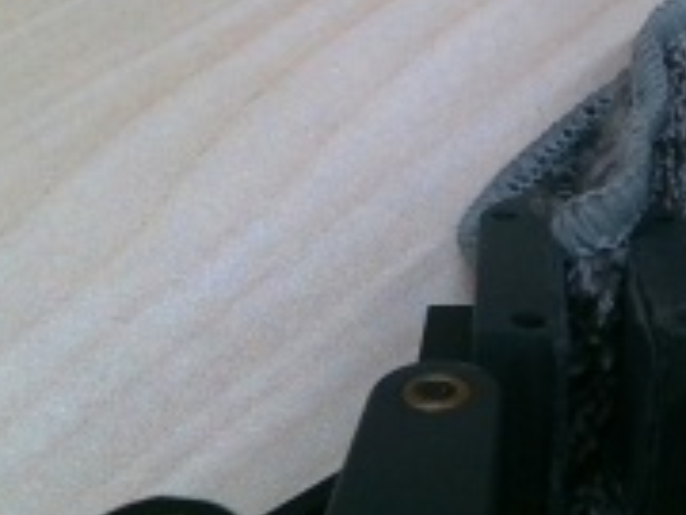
<question>Does the surface at (135,280) lie beyond 0.06 m of the camera?</question>
<answer>yes</answer>
<question>What depth would a depth sensor at the camera report for the surface at (184,379), in m?</question>
<answer>around 0.12 m</answer>
<question>Could you estimate how far the surface at (302,368) is from the camera, in m?</question>
<answer>around 0.12 m</answer>
<question>Quick one: depth of the surface at (447,261), in m?</question>
<answer>around 0.12 m</answer>
<question>What's the distance to the surface at (478,40) from the camera position, in m?</question>
<answer>around 0.13 m</answer>
<question>Can you measure the surface at (184,379) to the surface at (478,40), in m?</question>
<answer>around 0.07 m</answer>
